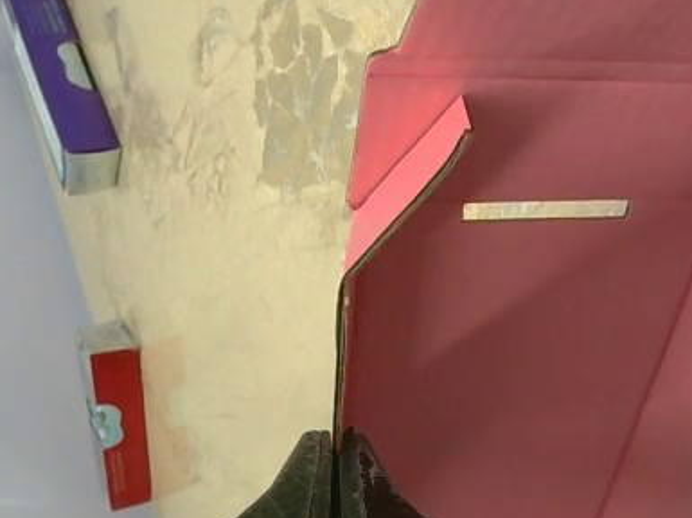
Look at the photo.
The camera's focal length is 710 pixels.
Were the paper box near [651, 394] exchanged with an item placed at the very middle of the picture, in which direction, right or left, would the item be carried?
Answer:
right
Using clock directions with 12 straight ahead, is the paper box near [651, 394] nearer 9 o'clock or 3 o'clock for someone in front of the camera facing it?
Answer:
9 o'clock
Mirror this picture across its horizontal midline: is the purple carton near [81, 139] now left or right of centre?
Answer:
left
